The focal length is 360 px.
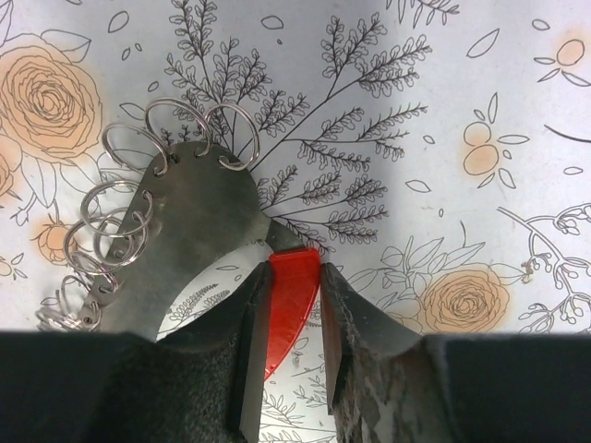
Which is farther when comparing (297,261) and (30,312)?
(30,312)

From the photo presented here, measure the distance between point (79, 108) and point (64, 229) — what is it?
5.0 centimetres

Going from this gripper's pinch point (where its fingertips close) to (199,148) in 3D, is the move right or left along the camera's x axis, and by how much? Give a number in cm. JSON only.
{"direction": "left", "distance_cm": 3.5}

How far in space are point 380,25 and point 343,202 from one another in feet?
0.202

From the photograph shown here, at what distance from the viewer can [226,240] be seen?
146 mm

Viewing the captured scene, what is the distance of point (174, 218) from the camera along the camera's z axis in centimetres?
14.2

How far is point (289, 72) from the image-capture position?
12.2 centimetres

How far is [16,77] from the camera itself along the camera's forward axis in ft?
0.404

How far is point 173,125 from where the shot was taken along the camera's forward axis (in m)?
0.129

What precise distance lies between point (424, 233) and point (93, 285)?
142 millimetres

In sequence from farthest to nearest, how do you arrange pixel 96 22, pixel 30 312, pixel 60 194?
pixel 30 312 > pixel 60 194 > pixel 96 22

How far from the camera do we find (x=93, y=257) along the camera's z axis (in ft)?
0.495

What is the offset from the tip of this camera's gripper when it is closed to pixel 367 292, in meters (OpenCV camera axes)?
(0.031, 0.010, 0.007)

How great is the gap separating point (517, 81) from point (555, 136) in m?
0.026

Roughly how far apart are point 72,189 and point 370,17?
0.410 ft

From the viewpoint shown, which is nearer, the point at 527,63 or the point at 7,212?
the point at 527,63

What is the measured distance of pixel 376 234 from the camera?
0.145 m

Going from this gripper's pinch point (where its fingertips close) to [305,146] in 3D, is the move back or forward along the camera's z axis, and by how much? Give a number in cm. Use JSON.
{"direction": "back", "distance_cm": 1.8}

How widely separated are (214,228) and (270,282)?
0.032 m

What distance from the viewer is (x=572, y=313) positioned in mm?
160

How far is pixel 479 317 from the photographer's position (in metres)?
0.161

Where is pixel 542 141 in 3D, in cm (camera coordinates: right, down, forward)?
(8.9, -3.1, 13.0)

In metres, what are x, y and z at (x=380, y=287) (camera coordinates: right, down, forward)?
(0.035, 0.027, 0.155)

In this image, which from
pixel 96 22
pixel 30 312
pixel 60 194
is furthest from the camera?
pixel 30 312

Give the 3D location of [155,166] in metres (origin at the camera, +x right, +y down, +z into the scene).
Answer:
(-0.053, -0.022, 0.134)

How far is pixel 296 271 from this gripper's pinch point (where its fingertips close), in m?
0.006

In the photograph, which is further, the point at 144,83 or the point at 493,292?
the point at 493,292
